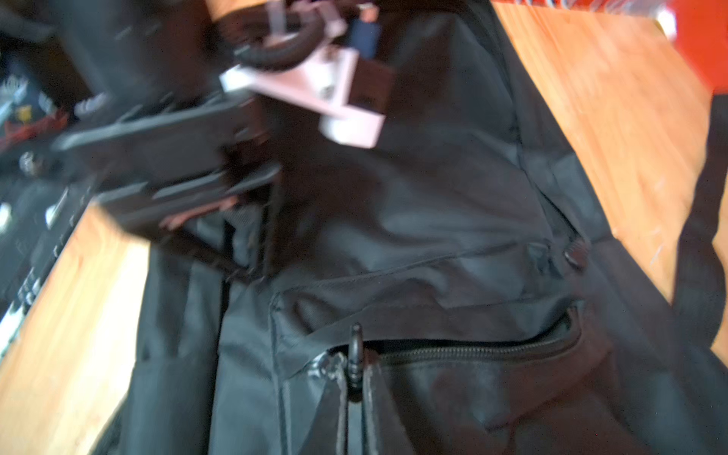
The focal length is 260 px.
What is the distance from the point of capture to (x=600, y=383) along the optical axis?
0.159 metres

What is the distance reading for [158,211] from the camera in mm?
103

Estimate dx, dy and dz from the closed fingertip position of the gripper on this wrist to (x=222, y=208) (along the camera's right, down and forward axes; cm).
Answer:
(-6.1, -5.6, 2.3)

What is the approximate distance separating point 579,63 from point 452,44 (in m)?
0.276

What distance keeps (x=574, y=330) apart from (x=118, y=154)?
23.8 centimetres

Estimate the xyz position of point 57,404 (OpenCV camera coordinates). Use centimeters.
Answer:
(-19.2, 11.1, 16.3)

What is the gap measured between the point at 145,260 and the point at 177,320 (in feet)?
0.275

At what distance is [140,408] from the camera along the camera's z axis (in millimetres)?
130

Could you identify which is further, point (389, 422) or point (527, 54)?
point (527, 54)

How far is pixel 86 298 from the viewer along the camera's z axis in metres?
0.191

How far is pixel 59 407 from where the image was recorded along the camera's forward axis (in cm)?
16.2

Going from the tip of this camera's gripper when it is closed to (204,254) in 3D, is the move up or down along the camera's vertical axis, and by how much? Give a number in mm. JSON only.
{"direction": "up", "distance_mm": 34}

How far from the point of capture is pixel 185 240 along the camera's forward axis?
120mm

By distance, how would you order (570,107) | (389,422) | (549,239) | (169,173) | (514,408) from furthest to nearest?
1. (570,107)
2. (549,239)
3. (514,408)
4. (169,173)
5. (389,422)

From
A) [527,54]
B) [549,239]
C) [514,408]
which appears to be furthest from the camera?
[527,54]

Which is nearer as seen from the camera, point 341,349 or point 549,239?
point 341,349

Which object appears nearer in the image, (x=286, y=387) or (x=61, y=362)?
(x=286, y=387)

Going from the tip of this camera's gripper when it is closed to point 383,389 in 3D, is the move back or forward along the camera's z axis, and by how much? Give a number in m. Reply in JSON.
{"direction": "back", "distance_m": 0.021}

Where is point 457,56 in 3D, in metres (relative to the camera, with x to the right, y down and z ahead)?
(0.089, -0.136, 0.226)

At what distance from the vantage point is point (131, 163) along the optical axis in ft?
0.310

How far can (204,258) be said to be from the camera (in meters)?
0.133

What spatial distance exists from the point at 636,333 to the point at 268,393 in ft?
0.814

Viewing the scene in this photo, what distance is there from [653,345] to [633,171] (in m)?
0.195

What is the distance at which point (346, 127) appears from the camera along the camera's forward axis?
0.156m

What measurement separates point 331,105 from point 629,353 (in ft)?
0.809

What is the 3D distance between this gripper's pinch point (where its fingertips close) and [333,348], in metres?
0.049

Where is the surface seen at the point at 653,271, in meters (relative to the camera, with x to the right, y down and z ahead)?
(0.266, 0.043, 0.228)
